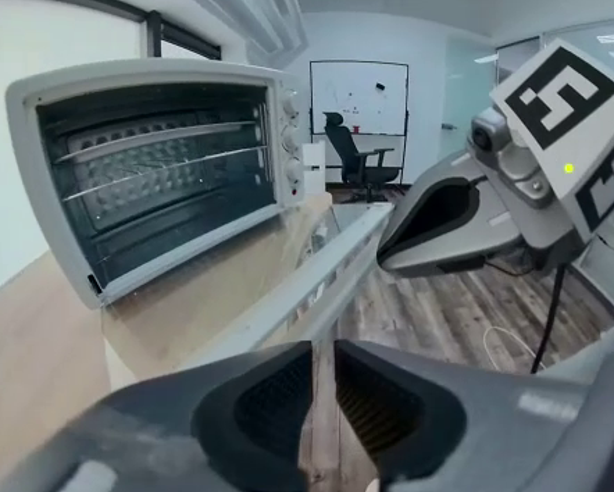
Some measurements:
1. Can you tell if the oven @ (145, 181) is closer to the camera than the surface at (406, 124)?
Yes
2. How much farther away does the surface at (311, 103) sit than the surface at (406, 273)?
2.02 m
3. What depth does the camera see the surface at (470, 106) at?
1.90 m
4. distance from camera to the surface at (311, 109)?
2.20 m
5. Measured from the camera, is the surface at (485, 152) farther than the surface at (318, 113)?
No
